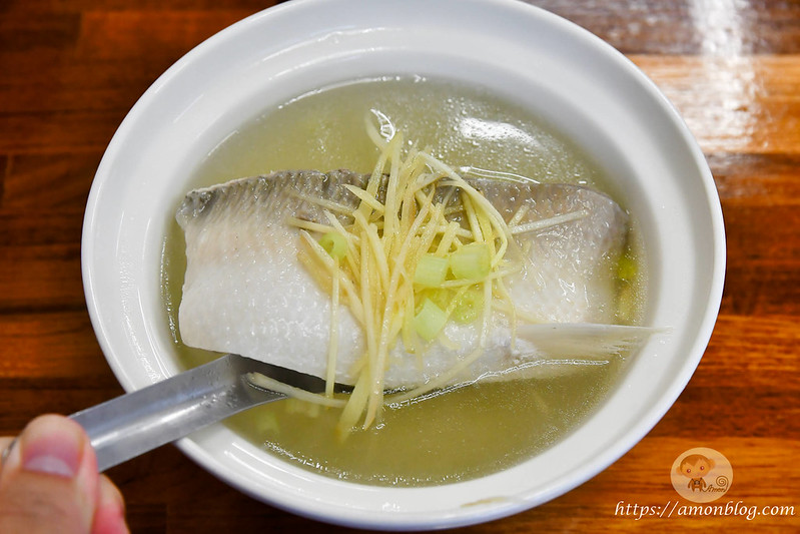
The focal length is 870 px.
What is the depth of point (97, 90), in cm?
37.3
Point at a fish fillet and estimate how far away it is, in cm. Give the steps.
Location: (296, 311)
Endpoints: (184, 279), (613, 275)
Apparent size = √((613 − 184)² + (279 − 275)²) = 429 px
Actual size ≈ 14.4 cm
Distance from the camera = focal length × actual size / apparent size = 870 × 14.4 / 429 = 29.2 cm
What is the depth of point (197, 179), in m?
0.324
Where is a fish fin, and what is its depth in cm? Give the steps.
Location: (585, 339)
Endpoints: (519, 339), (667, 331)
Apparent size = √((667 − 519)² + (339 − 331)²) = 148 px
Actual size ≈ 4.9 cm
Distance from the camera = focal length × actual size / apparent size = 870 × 4.9 / 148 = 28.8 cm
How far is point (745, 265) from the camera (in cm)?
33.4
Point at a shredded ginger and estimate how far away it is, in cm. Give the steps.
Location: (395, 264)
Endpoints: (368, 427), (432, 156)
Apparent size = √((432 − 368)² + (427 − 156)²) = 278 px
Actual size ≈ 9.1 cm
Distance from the camera = focal length × actual size / apparent size = 870 × 9.1 / 278 = 28.5 cm
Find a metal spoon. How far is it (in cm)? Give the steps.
Location: (180, 406)
Endpoints: (90, 436), (322, 380)
Apparent size = √((322 − 90)² + (436 − 380)²) = 239 px
Actual size ≈ 7.1 cm
Distance from the camera = focal length × actual size / apparent size = 870 × 7.1 / 239 = 25.8 cm
